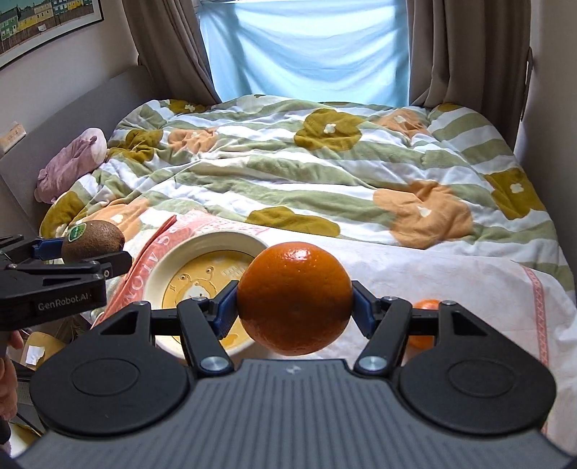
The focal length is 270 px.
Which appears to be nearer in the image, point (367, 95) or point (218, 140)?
point (218, 140)

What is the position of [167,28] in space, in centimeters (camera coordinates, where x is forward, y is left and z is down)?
(108.6, 68.4, -107.1)

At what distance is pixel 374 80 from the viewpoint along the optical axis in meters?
1.259

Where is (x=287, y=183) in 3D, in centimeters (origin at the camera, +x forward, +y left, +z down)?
(82.2, 1.2, -11.7)

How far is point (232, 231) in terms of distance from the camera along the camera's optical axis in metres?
0.389

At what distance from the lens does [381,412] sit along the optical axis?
4.0 cm

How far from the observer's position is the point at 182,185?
0.912 m

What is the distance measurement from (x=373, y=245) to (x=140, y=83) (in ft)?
5.242

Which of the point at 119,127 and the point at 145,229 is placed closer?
the point at 145,229

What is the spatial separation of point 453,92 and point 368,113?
408 mm

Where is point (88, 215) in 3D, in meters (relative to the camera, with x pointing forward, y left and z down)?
(0.756, 0.719, -0.021)

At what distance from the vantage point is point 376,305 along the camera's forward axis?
10.0 cm

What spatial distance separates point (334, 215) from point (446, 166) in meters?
0.402

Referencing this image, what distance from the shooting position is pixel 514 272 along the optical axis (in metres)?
0.298

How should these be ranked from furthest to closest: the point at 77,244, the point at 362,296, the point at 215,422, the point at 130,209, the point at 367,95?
the point at 367,95
the point at 130,209
the point at 77,244
the point at 362,296
the point at 215,422

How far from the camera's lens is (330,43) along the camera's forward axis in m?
1.183

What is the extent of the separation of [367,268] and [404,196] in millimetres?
419

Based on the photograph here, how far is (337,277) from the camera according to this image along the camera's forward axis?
0.116 meters

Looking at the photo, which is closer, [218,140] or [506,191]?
[506,191]

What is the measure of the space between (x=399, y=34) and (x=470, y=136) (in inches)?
26.66

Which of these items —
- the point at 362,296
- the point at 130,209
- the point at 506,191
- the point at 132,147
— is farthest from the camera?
the point at 132,147

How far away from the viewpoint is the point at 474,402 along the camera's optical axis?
1.42 inches

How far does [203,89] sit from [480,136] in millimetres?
1446
